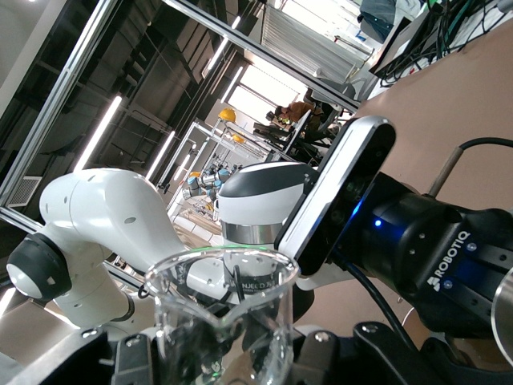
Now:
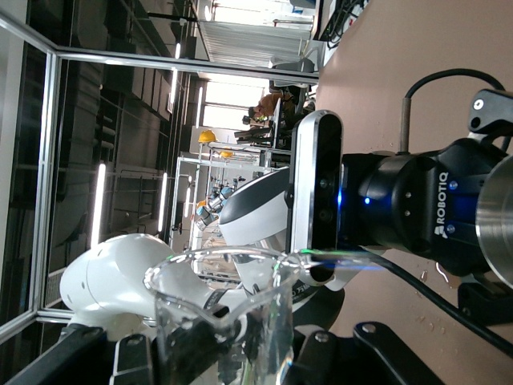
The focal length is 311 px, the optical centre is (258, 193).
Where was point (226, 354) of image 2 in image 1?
moved
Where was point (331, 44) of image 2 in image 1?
[384, 83]
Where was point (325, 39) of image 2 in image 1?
[381, 76]
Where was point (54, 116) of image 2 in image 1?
[98, 32]
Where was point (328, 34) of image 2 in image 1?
[385, 72]
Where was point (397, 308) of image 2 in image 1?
hidden
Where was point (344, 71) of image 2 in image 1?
[385, 113]
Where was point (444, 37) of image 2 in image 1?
[498, 124]
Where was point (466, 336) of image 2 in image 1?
out of view
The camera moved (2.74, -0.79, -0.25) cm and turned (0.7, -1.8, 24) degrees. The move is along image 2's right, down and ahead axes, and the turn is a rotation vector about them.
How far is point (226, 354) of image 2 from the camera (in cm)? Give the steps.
Match in image 1: it moved, so can't triangulate
Depth ~ 9.7 cm
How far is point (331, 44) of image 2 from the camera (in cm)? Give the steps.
Match in image 1: (384, 83)
Lens distortion: small
Without the rotation = (384, 83) rotated by (-0.7, 1.8, -24) degrees = (339, 42)
Parallax in x = 339 - 331 = 8 px, too small to triangulate
Depth ~ 119.3 cm
